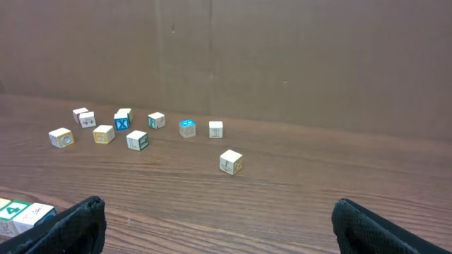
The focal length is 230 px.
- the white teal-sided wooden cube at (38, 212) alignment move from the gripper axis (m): 0.24 to the left, 0.15 down
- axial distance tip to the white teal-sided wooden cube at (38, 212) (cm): 14
